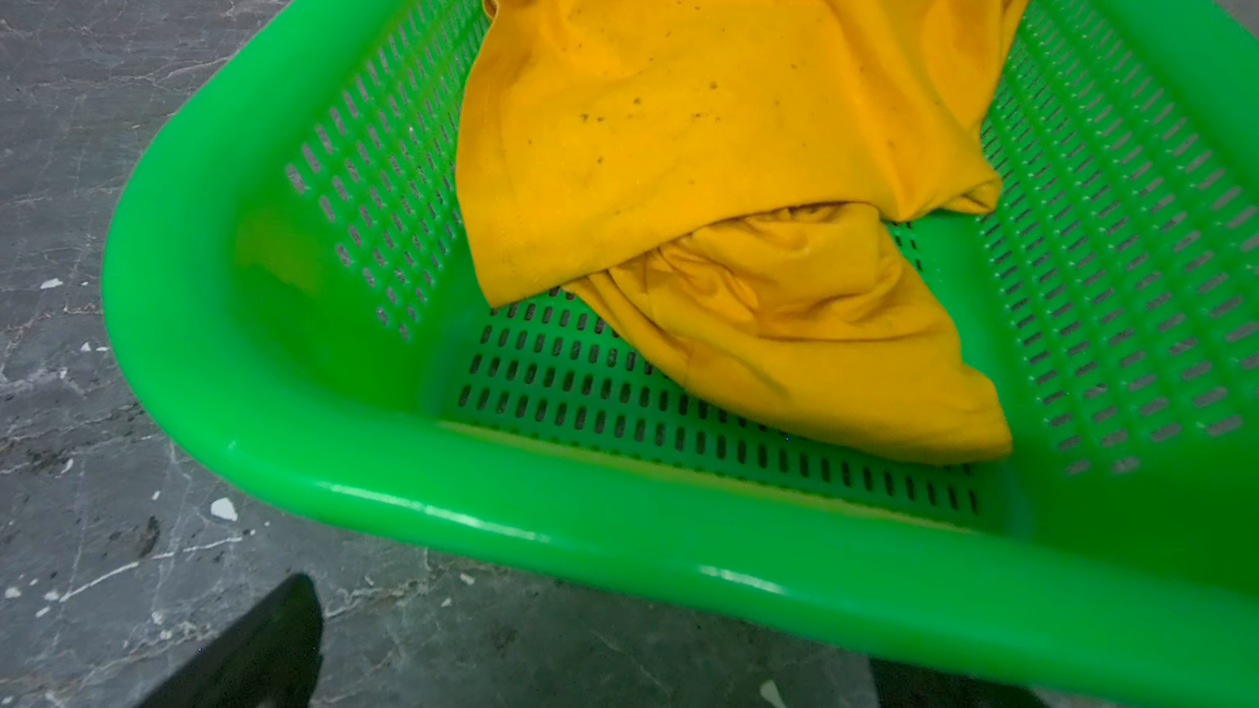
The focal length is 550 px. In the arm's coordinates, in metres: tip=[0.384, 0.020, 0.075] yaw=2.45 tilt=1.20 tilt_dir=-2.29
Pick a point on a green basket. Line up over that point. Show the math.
Green basket: at (1228, 353)
Going straight down, the gripper lands at: (596, 672)
Offset right in the image ~ 0.139 m
Offset up in the image ~ 0.048 m
Image right, in the arm's axes = (cos(yaw), sin(yaw)) = (cos(2.45), sin(2.45)) = (-0.770, 0.638)
Image up, in the arm's axes = (-sin(yaw), cos(yaw)) = (-0.638, -0.770)
Move = offset right * image right + offset up * image up = 0.139 * (-0.770, 0.638) + 0.048 * (-0.638, -0.770) = (-0.138, 0.052) m
New position = tip + move = (0.384, 0.020) + (-0.138, 0.052) = (0.246, 0.072) m
Distance to move = sqrt((-0.138)**2 + 0.052**2) = 0.147 m
Lined up before moving (within 0.02 m)? 0.147 >= 0.02, so no
